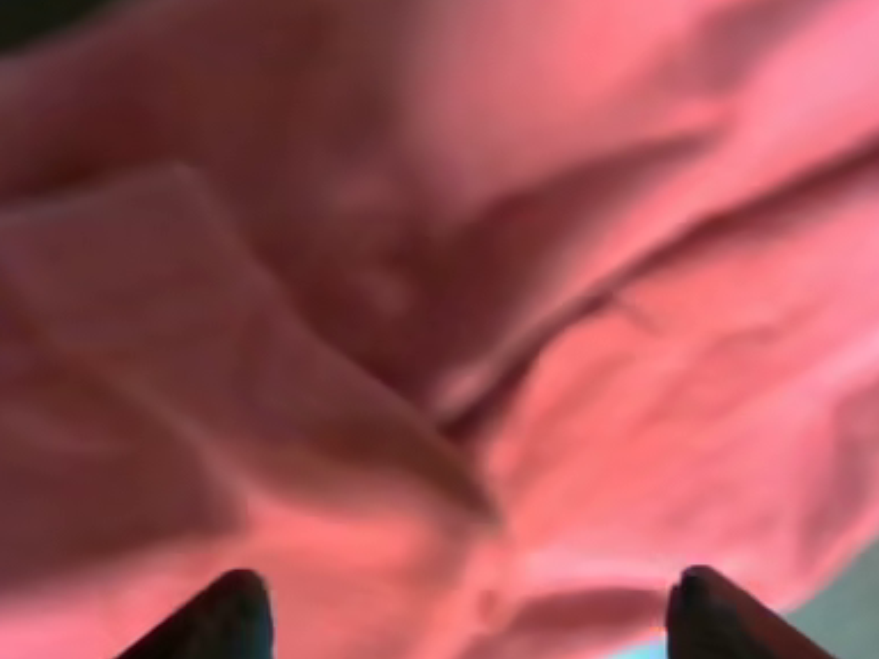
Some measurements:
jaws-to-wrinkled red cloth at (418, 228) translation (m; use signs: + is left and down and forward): [0.009, -0.031, 0.060]
